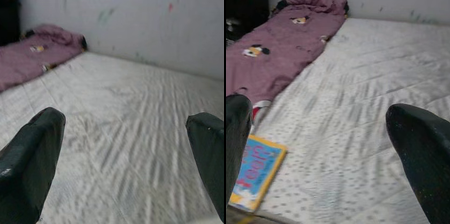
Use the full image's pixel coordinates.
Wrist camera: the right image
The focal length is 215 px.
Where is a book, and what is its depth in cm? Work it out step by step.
Position in the image: (256, 171)
Edges: (244, 210), (269, 140)
Apparent span = √((269 - 244)² + (210 - 140)²) = 74 px
Real span ≈ 16.9 cm
Depth = focal length · real span / apparent span = 215 · 16.9 / 74 = 49.1 cm
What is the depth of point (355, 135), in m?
0.560
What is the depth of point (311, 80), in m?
0.786
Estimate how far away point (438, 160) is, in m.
0.065
